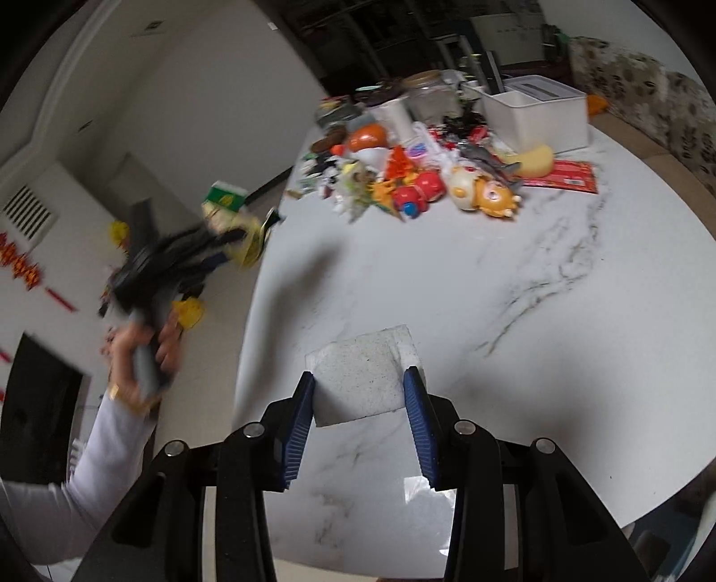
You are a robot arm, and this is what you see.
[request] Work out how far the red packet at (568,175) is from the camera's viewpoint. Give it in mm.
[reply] 277 mm.
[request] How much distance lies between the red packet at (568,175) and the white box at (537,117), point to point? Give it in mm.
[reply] 99 mm.
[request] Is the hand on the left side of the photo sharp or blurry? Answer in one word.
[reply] Blurry
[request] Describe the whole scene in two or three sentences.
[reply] A black gripper with blue ridged pads holds a pale, square piece of material over a white table with grey veining. Colourful toys, jars and a white container are crowded together at the far end of the table. On the left, a person's hand holds another dark device, with a room and red wall decorations behind it.
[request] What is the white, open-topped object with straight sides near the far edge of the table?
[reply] A white plastic storage bin
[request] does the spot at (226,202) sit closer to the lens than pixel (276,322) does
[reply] Yes.
